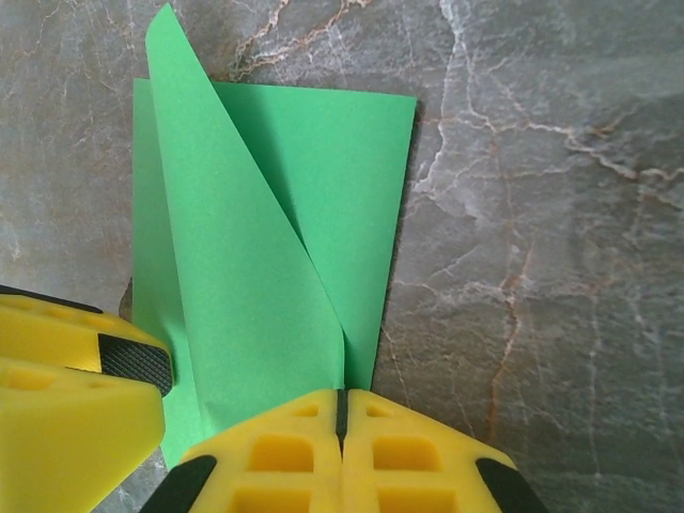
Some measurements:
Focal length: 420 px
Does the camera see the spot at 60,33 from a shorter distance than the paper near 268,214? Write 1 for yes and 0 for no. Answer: 0
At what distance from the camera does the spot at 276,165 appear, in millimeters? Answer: Approx. 93 millimeters.
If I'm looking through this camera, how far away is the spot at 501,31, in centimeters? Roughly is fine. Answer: Approx. 7 centimeters.
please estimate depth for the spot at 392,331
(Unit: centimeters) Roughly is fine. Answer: Approx. 9 centimeters.
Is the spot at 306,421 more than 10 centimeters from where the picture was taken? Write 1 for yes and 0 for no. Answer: 0
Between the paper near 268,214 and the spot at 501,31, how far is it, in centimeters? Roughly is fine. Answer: Approx. 6 centimeters.
